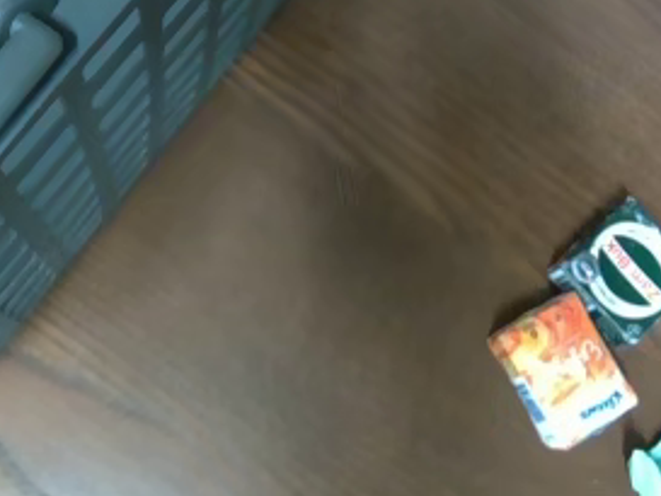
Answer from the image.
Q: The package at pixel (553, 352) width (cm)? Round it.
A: ~5 cm
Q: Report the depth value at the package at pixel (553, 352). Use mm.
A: ~430 mm
